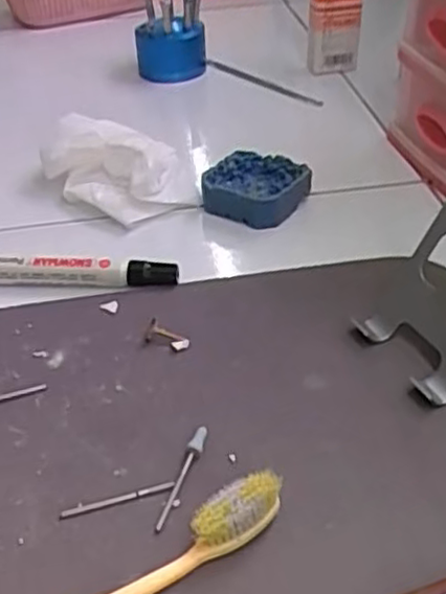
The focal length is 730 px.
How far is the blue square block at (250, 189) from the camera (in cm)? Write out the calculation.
Opposite edges: (200, 187), (311, 187)
Real size: about 6.8 cm
Apparent size = 311 - 200 = 111 px
Distance = focal length * real size / apparent size = 730 * 6.8 / 111 = 44.7 cm
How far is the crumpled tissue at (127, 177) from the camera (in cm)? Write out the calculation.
Opposite edges: (49, 141), (194, 204)
Real size: about 10.3 cm
Apparent size = sqrt((194 - 49)^2 + (204 - 141)^2) = 158 px
Distance = focal length * real size / apparent size = 730 * 10.3 / 158 = 47.6 cm
